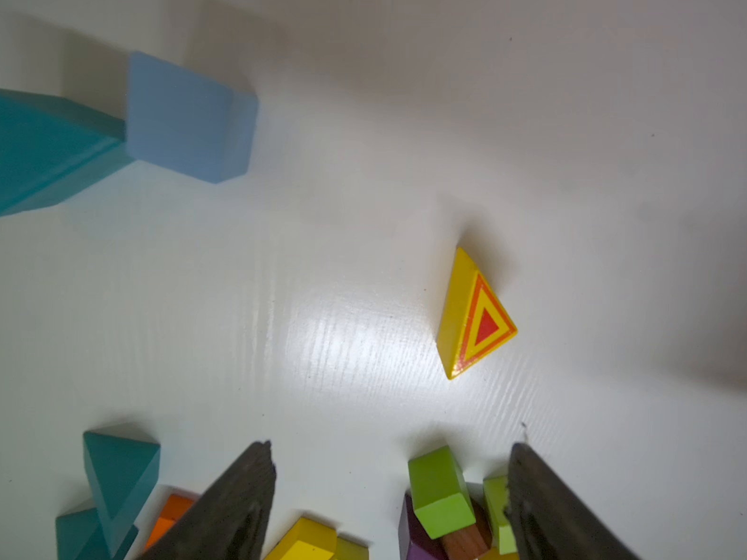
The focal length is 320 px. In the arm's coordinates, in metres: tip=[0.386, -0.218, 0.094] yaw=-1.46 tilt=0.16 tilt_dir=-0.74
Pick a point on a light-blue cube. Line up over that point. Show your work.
Light-blue cube: pixel (190, 118)
Going straight down, the gripper lands at: (371, 326)
Gap right in the picture ~ -0.058 m
Gap up in the picture ~ 0.090 m
Picture right, in the arm's axes = (cos(yaw), sin(yaw)) = (cos(-1.46), sin(-1.46)) = (0.111, -0.994)
Picture up, in the arm's axes = (-sin(yaw), cos(yaw)) = (0.994, 0.111)
Move = gap right * picture right + gap up * picture up = -0.058 * (0.111, -0.994) + 0.090 * (0.994, 0.111) = (0.083, 0.068) m
Goal = tip + move = (0.386, -0.218) + (0.083, 0.068) = (0.469, -0.150) m
Length of the move = sqrt(0.083**2 + 0.068**2) = 0.107 m
Lined up already (within 0.02 m)? 0.107 >= 0.02, so no
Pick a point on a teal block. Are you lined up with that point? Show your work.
Teal block: pixel (51, 146)
Going straight down, the gripper lands at: (371, 326)
Gap right in the picture ~ -0.102 m
Gap up in the picture ~ 0.083 m
Picture right, in the arm's axes = (cos(yaw), sin(yaw)) = (cos(-1.46), sin(-1.46)) = (0.111, -0.994)
Picture up, in the arm's axes = (-sin(yaw), cos(yaw)) = (0.994, 0.111)
Move = gap right * picture right + gap up * picture up = -0.102 * (0.111, -0.994) + 0.083 * (0.994, 0.111) = (0.071, 0.111) m
Goal = tip + move = (0.386, -0.218) + (0.071, 0.111) = (0.457, -0.107) m
Length of the move = sqrt(0.071**2 + 0.111**2) = 0.132 m
Lined up (within 0.02 m)? 0.132 >= 0.02, so no
